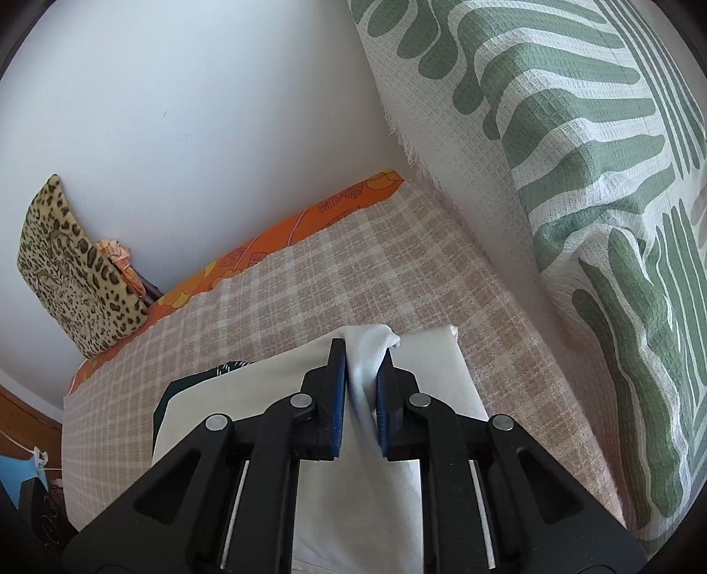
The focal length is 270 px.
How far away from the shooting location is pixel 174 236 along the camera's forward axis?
1.291 feet

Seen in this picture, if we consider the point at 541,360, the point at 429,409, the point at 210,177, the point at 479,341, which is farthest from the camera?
the point at 210,177

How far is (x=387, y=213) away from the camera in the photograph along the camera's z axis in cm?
30.1

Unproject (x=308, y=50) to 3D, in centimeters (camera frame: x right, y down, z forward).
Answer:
(-5.9, -29.0, 25.2)

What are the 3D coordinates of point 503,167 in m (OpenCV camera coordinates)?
(0.147, -0.109, 0.223)

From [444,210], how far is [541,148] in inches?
5.11

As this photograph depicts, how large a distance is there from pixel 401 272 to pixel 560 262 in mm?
145

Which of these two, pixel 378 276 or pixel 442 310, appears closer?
pixel 442 310

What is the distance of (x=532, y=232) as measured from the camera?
18.7 centimetres

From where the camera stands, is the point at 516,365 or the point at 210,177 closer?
the point at 516,365

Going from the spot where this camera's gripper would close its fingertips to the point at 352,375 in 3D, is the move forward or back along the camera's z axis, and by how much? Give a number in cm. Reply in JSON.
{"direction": "back", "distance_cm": 2.7}

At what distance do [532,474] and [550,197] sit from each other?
0.190 metres

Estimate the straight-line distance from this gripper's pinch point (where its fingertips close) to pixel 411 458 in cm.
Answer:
6.9

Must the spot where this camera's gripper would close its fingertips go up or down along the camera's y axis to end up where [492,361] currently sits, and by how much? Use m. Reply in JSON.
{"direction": "down", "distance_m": 0.024}

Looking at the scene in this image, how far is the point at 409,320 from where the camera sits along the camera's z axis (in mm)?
218

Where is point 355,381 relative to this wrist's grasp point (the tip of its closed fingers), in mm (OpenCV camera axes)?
(0, 4, -29)

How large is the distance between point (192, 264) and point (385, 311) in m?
0.390

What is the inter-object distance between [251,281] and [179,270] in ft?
0.771

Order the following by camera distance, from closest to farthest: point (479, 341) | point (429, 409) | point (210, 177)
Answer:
1. point (429, 409)
2. point (479, 341)
3. point (210, 177)

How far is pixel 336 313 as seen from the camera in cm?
24.8

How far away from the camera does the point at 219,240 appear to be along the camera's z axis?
0.425 meters

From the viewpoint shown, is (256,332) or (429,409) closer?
(429,409)

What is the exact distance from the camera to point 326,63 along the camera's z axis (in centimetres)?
27.0

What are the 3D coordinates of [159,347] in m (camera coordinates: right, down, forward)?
(-0.297, 0.106, 0.328)

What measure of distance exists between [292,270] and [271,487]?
0.270 metres

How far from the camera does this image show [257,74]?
10.28 inches

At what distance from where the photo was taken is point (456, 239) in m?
0.245
